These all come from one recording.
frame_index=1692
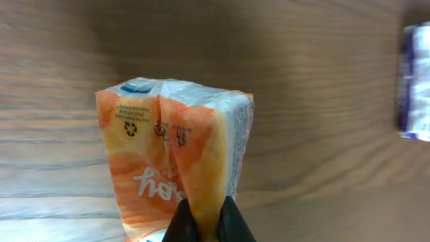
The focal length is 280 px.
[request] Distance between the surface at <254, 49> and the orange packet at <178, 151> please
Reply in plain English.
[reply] As the crow flies, the surface at <254, 49> to the orange packet at <178, 151> is 18.8 centimeters.
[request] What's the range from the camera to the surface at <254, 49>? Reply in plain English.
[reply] Looking through the camera, the surface at <254, 49> is about 24.9 centimeters away.
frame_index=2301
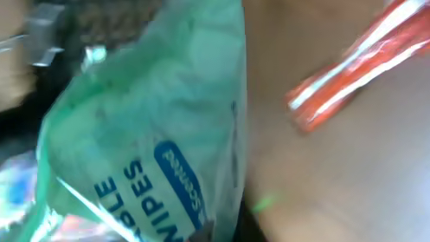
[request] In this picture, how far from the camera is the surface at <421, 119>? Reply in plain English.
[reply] The surface at <421, 119> has a depth from the camera of 20.8 centimeters.
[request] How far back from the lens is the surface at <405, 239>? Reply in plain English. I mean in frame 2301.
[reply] From the lens, the surface at <405, 239> is about 24.3 centimeters away.
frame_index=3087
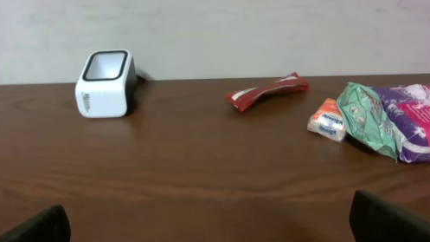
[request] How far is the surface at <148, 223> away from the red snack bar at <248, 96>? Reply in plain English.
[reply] The surface at <148, 223> and the red snack bar at <248, 96> sit about 27.4 centimeters from each other.
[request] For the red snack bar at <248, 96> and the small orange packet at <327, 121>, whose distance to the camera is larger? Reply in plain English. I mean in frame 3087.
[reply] When the red snack bar at <248, 96> and the small orange packet at <327, 121> are compared by camera distance, the farther is the red snack bar.
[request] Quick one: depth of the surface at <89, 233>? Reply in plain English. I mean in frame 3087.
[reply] The z-distance from the camera to the surface at <89, 233> is 28.6 centimeters.
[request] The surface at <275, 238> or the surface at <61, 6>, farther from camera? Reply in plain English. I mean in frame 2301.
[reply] Comparing how far the surface at <275, 238> and the surface at <61, 6> are from the camera, the farther is the surface at <275, 238>.
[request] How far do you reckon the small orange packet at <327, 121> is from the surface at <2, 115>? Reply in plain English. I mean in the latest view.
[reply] The 3D distance between the small orange packet at <327, 121> and the surface at <2, 115> comes to 57.4 centimeters.
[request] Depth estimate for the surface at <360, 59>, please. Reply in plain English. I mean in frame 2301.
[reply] As far as I can tell, the surface at <360, 59> is 21.5 centimeters from the camera.
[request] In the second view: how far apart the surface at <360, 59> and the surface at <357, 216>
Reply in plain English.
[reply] The vector from the surface at <360, 59> to the surface at <357, 216> has a length of 16.4 centimeters.
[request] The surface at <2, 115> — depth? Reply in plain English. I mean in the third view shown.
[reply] The surface at <2, 115> appears at a camera distance of 51.1 centimeters.
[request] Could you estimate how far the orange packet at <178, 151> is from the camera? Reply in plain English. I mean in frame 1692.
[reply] The range from the camera to the orange packet at <178, 151> is 8.2 centimeters.
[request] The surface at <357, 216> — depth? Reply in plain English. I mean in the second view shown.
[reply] The camera sees the surface at <357, 216> at a depth of 29.0 centimeters.
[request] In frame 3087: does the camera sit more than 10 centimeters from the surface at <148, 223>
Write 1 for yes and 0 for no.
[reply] 1
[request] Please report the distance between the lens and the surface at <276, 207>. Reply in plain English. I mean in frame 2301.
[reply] The distance between the camera and the surface at <276, 207> comes out to 45.2 centimeters.
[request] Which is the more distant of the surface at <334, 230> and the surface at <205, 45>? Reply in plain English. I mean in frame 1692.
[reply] Of the surface at <334, 230> and the surface at <205, 45>, the one sitting further away is the surface at <334, 230>.
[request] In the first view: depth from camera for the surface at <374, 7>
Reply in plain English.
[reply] The distance between the camera and the surface at <374, 7> comes out to 32.5 centimeters.
